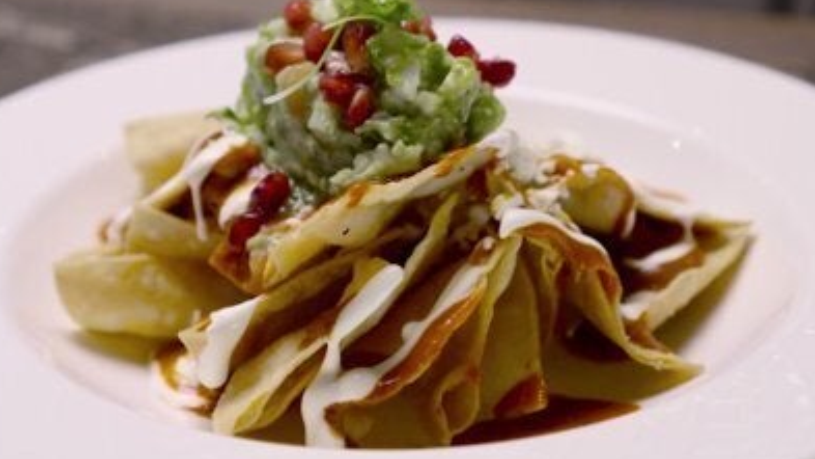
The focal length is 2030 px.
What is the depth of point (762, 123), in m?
0.573
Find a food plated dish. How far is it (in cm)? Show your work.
Position in the image: (386, 237)
Endpoints: (119, 212), (716, 275)
Span in pixels = √((716 - 119)² + (275 - 212)²) = 600 px
True span ≈ 14.7 cm
Distance = focal length · true span / span in pixels = 2030 · 14.7 / 600 = 49.7 cm
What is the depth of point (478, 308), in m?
0.482
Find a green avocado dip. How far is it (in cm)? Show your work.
Position in the image: (361, 77)
Endpoints: (256, 142), (457, 36)
Span in pixels = √((457 - 256)² + (142 - 36)²) = 227 px
True span ≈ 5.5 cm
Distance = focal length · true span / span in pixels = 2030 · 5.5 / 227 = 49.2 cm
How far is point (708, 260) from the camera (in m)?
0.532
